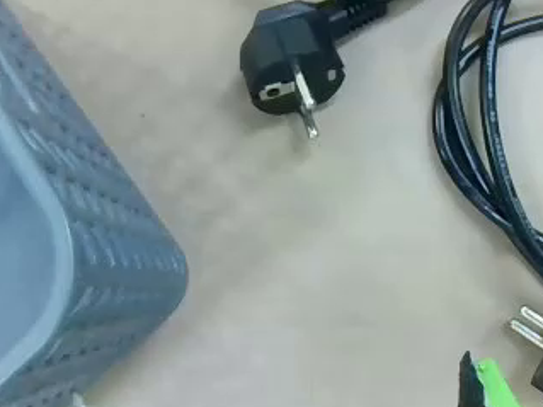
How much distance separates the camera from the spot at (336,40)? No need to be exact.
Roughly 25 centimeters.
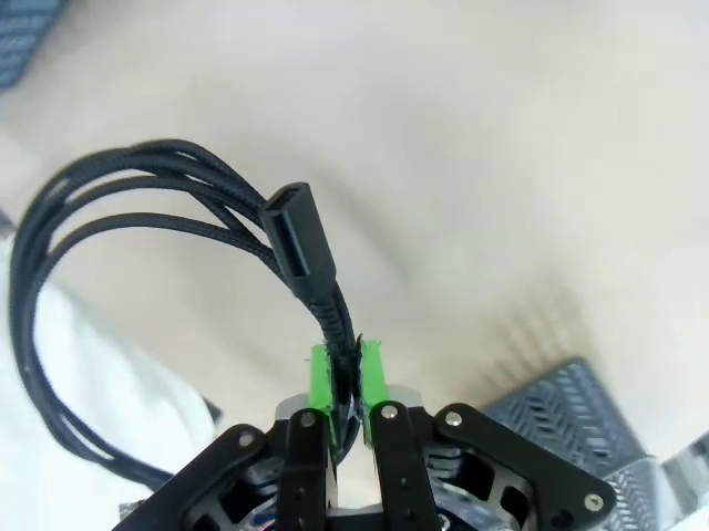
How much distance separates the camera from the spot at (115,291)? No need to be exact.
Roughly 29 centimeters.
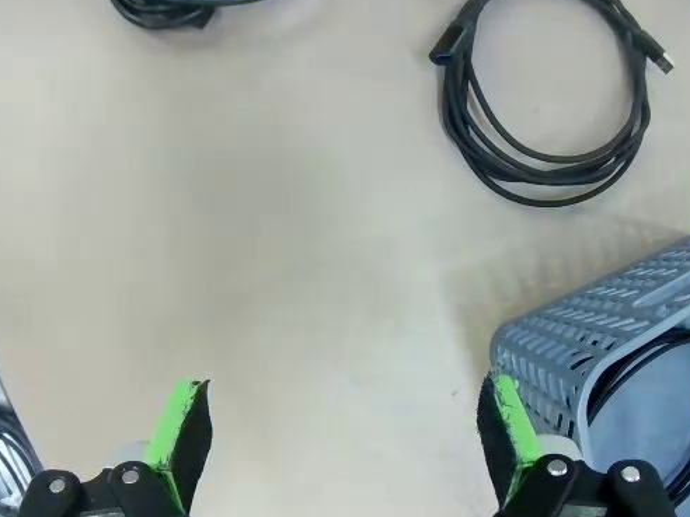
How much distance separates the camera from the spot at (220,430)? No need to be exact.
Roughly 29 centimeters.
